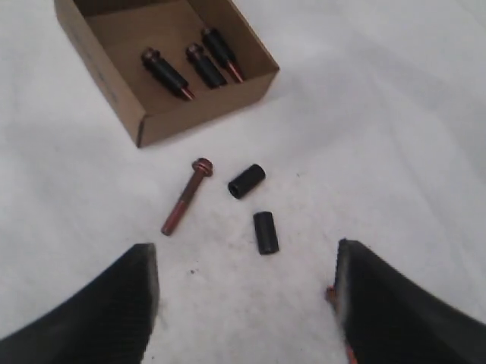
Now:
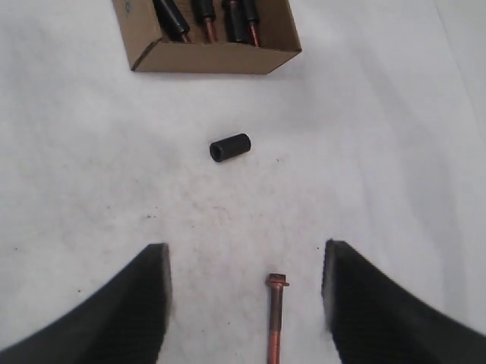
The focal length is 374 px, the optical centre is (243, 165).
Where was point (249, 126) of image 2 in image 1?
[258, 156]
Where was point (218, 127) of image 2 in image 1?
[230, 167]
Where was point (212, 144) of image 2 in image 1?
[229, 184]
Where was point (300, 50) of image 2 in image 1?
[277, 68]
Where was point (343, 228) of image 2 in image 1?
[389, 216]
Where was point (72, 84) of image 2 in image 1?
[91, 181]
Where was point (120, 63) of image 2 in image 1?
[127, 144]
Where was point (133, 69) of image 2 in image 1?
[138, 146]
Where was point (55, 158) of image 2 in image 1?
[96, 249]
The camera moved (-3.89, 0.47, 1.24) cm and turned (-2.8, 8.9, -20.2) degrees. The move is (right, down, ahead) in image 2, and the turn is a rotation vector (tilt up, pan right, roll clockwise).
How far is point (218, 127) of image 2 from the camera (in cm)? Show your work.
Same point in image 1: (230, 167)
Lens distortion: small
Corrected for the turn = (230, 167) rotated by (2.8, -8.9, 20.2) degrees = (176, 134)
Parallax in x = 176 - 218 = -42 px
Pixels from centre = 176 - 243 = -67 px
Depth = (focal length * move right - pixels from centre * move ahead) / parallax = (374 * (-3.89) - (-67) * 1.24) / (-42) = (-1454.86 - (-83.08)) / (-42) = -1371.78 / (-42) = 32.7 cm
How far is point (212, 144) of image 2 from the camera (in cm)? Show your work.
Same point in image 1: (229, 184)
Lens distortion: small
Corrected for the turn = (229, 184) rotated by (2.8, -8.9, 20.2) degrees = (169, 150)
Parallax in x = 169 - 212 = -43 px
Pixels from centre = 169 - 243 = -74 px
Depth = (focal length * move right - pixels from centre * move ahead) / parallax = (374 * (-3.89) - (-74) * 1.24) / (-43) = (-1454.86 - (-91.76)) / (-43) = -1363.1 / (-43) = 31.7 cm
